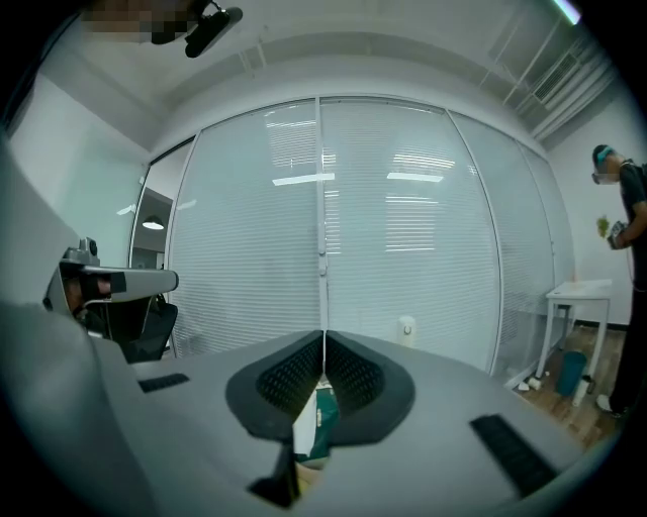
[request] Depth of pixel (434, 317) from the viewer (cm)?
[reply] 59.6 cm
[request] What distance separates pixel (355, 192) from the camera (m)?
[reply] 0.689 m
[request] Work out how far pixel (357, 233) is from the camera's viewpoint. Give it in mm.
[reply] 672 mm
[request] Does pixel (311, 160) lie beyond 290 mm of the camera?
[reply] Yes
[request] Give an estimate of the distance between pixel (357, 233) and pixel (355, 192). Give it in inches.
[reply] 8.1 in
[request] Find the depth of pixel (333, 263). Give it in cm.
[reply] 67.5 cm
